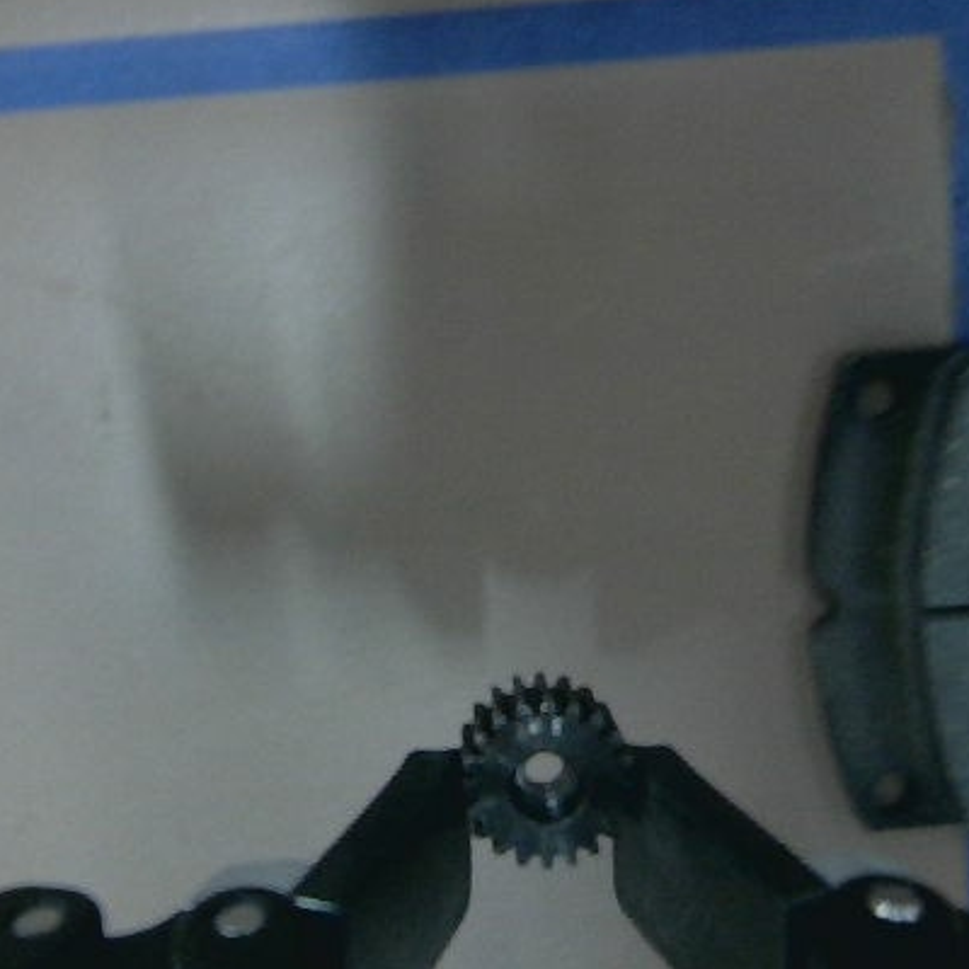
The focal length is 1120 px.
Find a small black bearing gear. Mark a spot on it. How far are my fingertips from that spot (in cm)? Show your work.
Where the fingertips would meet: at (536, 802), depth ≈ 16.0 cm
Small black bearing gear: at (543, 757), depth ≈ 14.8 cm
Forward = object depth - fingertip depth = 14.8 - 16.0 = -1.2 cm
Right of the fingertips ≈ 0.0 cm
Down from the fingertips ≈ -1.0 cm
Distance = √(forward² + right² + down²) = √((-1.2)² + 0.0² + (-1.0)²) = 1.6 cm
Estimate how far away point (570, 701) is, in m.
0.148
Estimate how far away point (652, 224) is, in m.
0.183
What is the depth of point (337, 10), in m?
0.174
